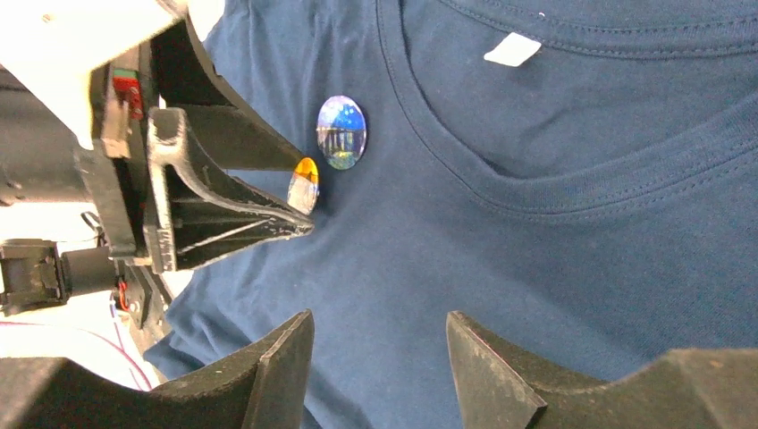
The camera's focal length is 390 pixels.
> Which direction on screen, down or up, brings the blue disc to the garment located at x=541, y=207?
down
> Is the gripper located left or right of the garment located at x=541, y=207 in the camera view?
left
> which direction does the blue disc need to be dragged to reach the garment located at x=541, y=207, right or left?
right
